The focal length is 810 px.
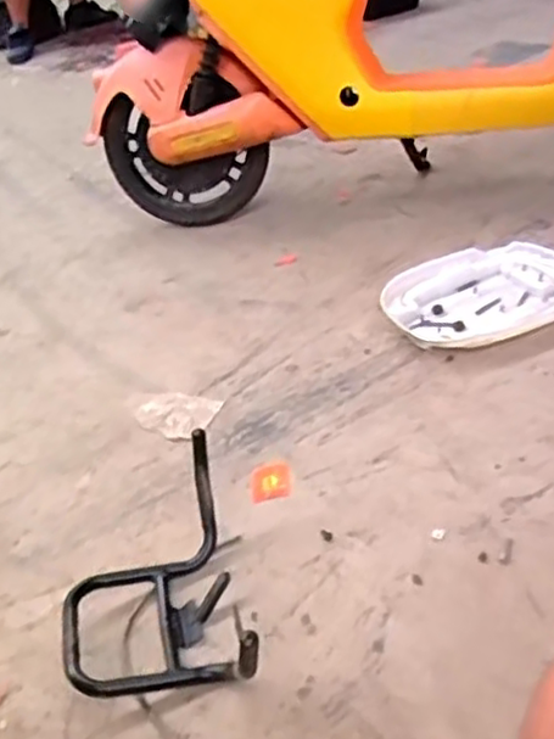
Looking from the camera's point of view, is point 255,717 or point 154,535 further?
point 154,535

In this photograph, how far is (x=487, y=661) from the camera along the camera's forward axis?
0.850 metres

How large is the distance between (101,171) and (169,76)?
552mm

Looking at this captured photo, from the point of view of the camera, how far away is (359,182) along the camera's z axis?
6.344 feet

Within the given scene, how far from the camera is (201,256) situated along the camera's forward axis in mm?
1728

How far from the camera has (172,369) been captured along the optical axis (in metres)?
1.404

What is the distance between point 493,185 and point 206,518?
1.129 metres

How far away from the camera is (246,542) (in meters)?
1.049

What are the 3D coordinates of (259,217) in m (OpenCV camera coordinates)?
(-0.037, -0.345, 1.828)

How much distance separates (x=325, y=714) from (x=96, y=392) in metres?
0.747

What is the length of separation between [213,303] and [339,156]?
679 mm

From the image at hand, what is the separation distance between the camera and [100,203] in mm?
2005

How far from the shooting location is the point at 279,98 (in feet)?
5.419

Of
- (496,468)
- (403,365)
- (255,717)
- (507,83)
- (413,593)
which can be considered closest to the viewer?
(255,717)

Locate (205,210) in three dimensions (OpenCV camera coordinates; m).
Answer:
(-0.163, -0.367, 1.867)

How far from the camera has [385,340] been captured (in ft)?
4.428

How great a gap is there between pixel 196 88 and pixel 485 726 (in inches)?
51.77

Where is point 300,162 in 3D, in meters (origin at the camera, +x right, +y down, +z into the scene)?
(0.061, -0.534, 2.073)

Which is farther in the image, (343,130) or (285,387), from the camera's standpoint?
(343,130)

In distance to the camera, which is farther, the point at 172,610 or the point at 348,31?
the point at 348,31

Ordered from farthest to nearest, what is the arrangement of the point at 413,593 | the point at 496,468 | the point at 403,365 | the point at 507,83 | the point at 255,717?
the point at 507,83
the point at 403,365
the point at 496,468
the point at 413,593
the point at 255,717

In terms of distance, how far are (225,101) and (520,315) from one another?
77.9 cm

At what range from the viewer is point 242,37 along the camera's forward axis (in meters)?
1.568
